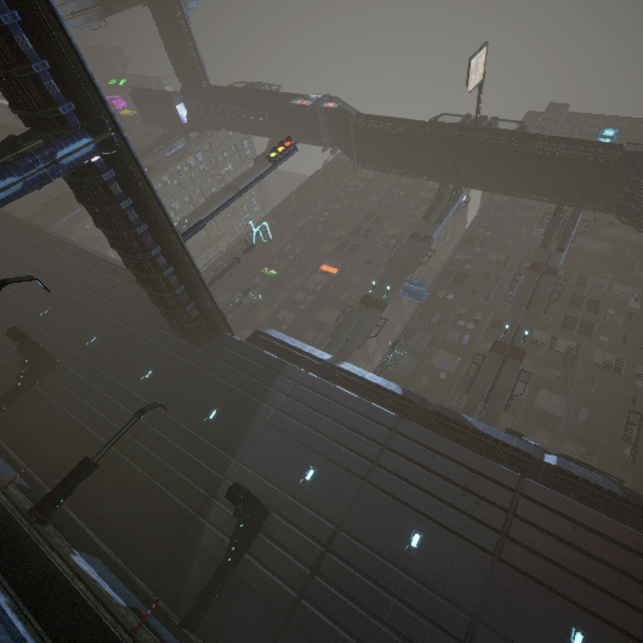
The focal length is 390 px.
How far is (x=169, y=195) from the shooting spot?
73.3 m

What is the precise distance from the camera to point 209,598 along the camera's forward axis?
15.7 metres

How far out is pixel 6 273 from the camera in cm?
3485

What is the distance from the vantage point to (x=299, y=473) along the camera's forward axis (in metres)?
18.8

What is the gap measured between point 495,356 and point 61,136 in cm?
2592

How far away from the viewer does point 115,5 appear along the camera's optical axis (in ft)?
154

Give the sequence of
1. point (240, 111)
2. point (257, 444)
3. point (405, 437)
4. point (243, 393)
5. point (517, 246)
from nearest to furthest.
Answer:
point (405, 437)
point (257, 444)
point (243, 393)
point (517, 246)
point (240, 111)

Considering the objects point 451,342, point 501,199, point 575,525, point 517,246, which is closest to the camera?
point 575,525

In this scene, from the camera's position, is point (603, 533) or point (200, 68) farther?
point (200, 68)

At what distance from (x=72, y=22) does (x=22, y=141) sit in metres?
40.9

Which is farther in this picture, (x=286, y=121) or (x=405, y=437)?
(x=286, y=121)

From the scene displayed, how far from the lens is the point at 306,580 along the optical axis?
15.7 m

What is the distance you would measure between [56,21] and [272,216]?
38391mm

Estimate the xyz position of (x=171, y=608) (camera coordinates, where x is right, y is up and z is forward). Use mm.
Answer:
(-6099, -11765, 16293)

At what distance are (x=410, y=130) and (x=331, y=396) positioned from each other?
93.5 feet

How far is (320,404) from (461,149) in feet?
91.3

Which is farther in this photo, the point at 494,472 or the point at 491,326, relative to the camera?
the point at 491,326

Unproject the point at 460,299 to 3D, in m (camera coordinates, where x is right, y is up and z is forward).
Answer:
(14.05, 2.27, 38.31)

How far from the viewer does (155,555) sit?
1762 centimetres

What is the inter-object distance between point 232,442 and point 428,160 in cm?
3178

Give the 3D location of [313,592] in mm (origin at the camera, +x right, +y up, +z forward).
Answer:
(-278, -10708, 15351)

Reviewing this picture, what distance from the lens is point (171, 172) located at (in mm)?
70131

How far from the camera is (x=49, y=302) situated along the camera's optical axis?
31123mm
